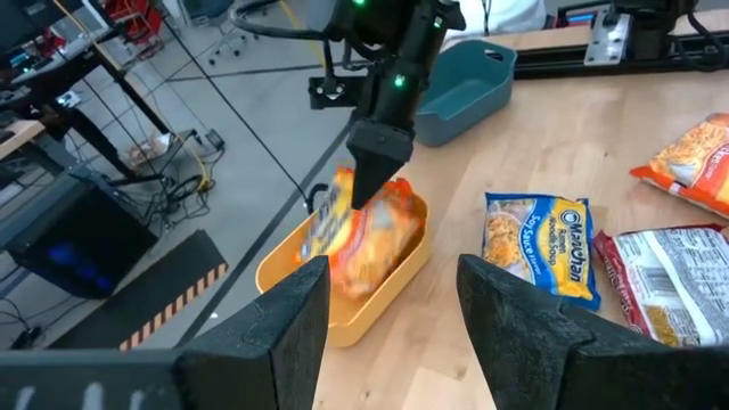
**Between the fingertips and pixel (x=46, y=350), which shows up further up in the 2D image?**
the fingertips

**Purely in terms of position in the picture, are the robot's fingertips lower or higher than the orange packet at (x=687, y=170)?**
lower

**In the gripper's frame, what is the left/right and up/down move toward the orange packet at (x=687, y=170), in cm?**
33.2 cm to the right, then 3.9 cm down

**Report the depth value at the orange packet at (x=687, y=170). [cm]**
39.1 cm

